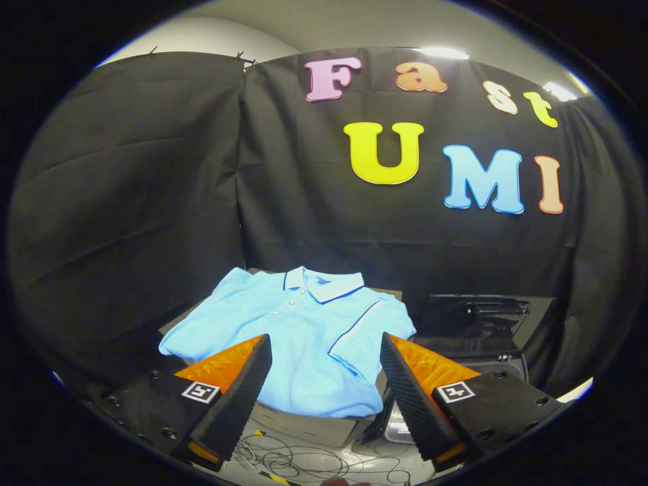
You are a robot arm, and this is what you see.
Of the light blue polo shirt near 305,331 and the washing machine near 487,337, the one nearer the lens is the light blue polo shirt.
The depth of point 304,410 is 16.9 centimetres.
Measured from the camera, point 362,226 sits behind point 181,222 by 20.0 centimetres.
Between point 466,176 and point 319,408, the one closer to the camera is point 319,408.
A straight line from point 304,410 to the light blue polo shirt near 305,331 would be 13.8 centimetres long.
The scene depth at point 304,397 is 18.2 centimetres.
Point 196,289 is at a depth of 79.6 centimetres.
The estimated distance from the washing machine near 487,337 to point 304,397 is 47.3 centimetres.
